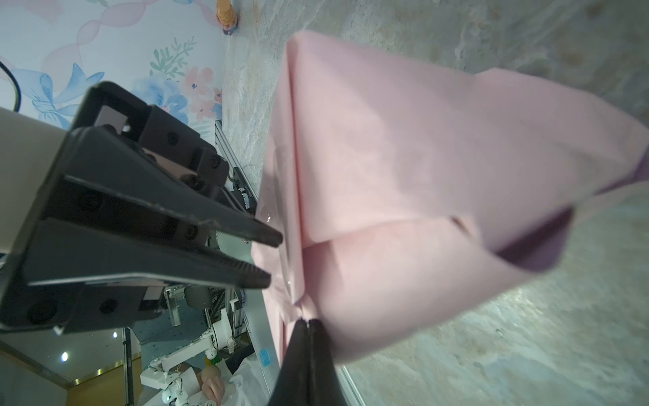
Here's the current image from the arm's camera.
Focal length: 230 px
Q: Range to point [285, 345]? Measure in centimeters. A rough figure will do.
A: 11
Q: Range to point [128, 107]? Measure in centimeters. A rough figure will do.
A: 11
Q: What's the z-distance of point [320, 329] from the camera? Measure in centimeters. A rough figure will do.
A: 8
